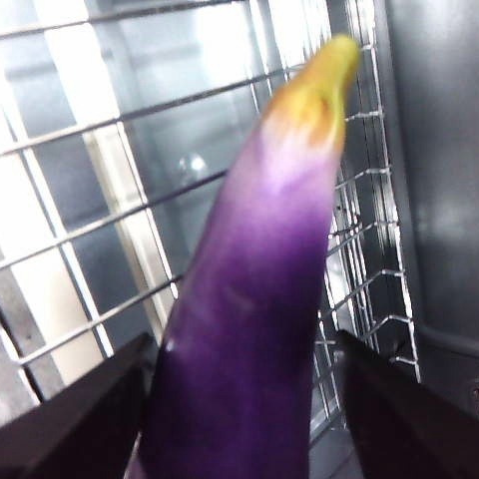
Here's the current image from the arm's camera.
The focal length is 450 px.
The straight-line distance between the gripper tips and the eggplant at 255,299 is 2.4 cm.
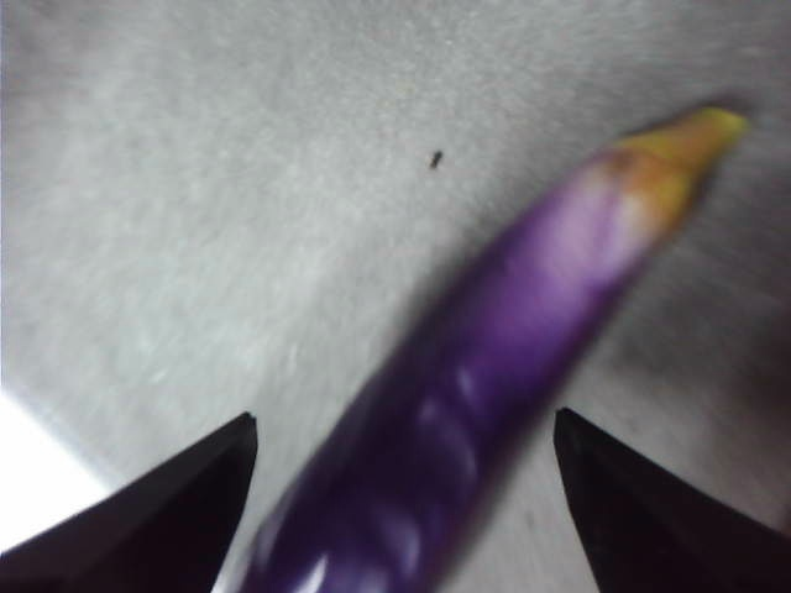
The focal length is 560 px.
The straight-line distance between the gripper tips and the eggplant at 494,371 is 2.5 cm.
